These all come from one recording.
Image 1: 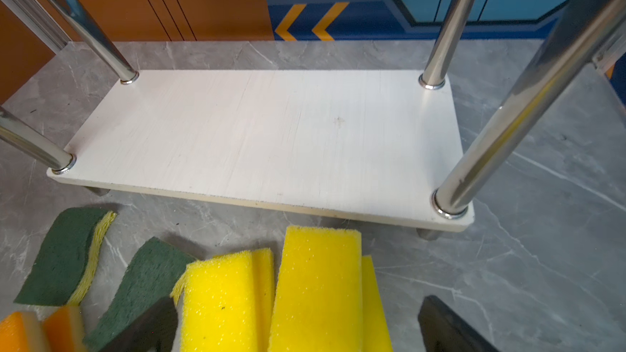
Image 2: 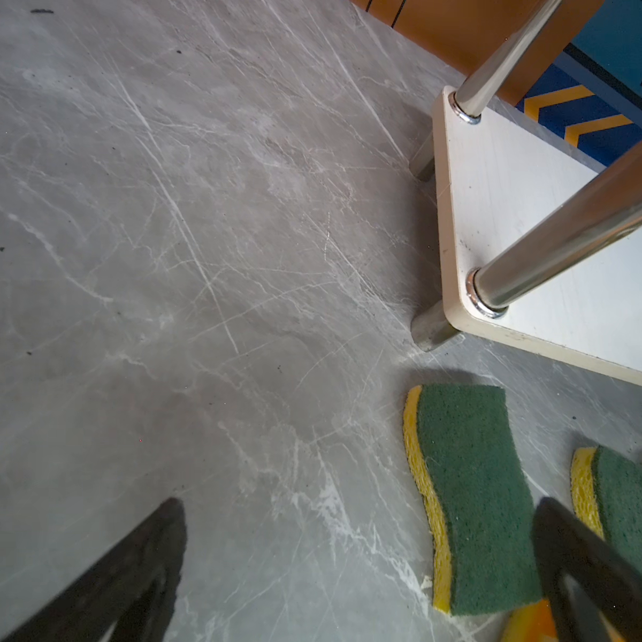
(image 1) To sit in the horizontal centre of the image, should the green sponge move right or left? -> right
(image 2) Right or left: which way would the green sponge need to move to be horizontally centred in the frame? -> left
